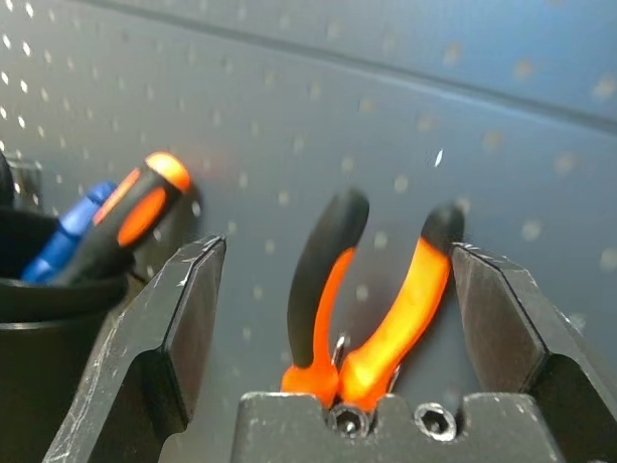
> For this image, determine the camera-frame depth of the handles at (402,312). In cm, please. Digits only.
15.4
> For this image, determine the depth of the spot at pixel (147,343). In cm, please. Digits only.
7.7
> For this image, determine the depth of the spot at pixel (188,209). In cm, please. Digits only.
21.4
